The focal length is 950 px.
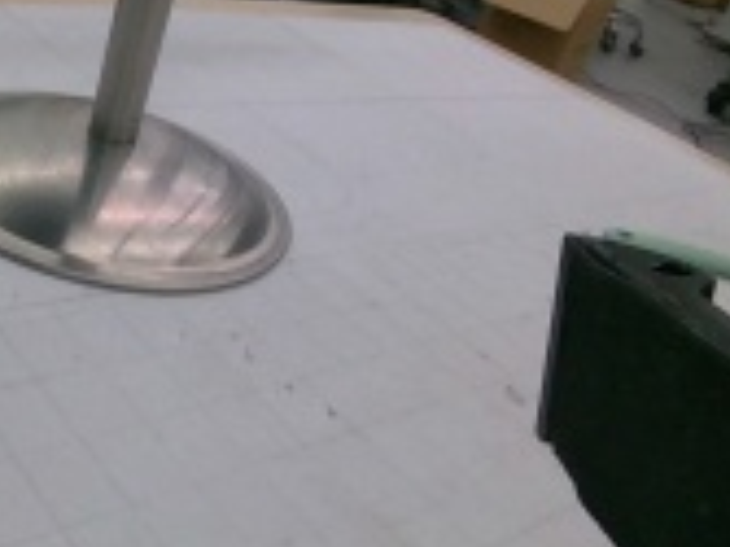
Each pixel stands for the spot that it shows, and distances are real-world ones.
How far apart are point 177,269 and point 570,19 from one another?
282.0cm

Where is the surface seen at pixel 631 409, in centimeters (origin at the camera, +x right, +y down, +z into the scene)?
(2.5, 1.3, 10.0)

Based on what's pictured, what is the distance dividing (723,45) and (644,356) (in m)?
4.555

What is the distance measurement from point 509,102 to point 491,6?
2.539 m

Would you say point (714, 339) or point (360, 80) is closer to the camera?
point (714, 339)

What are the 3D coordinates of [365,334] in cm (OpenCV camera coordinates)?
(-0.2, 2.0, 32.7)

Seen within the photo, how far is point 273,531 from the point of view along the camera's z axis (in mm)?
232

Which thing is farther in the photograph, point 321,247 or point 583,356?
point 321,247

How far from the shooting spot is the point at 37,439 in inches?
8.85

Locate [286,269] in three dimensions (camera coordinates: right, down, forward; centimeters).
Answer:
(-2.9, -0.2, 34.5)

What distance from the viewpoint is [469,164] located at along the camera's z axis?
0.511m

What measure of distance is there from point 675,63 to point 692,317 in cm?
438.9

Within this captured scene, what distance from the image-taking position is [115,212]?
1.048 ft

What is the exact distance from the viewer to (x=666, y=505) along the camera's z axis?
9.5cm

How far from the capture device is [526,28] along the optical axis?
3017 mm

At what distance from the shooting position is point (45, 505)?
0.209m

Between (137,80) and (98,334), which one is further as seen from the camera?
(137,80)

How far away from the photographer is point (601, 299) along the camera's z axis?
106 millimetres

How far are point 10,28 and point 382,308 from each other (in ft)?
0.838

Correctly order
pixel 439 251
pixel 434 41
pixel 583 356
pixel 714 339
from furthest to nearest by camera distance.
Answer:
pixel 434 41 > pixel 439 251 > pixel 583 356 > pixel 714 339

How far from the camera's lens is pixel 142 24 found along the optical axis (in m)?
0.316

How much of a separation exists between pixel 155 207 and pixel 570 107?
41.4cm

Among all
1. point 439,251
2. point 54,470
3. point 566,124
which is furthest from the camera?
point 566,124
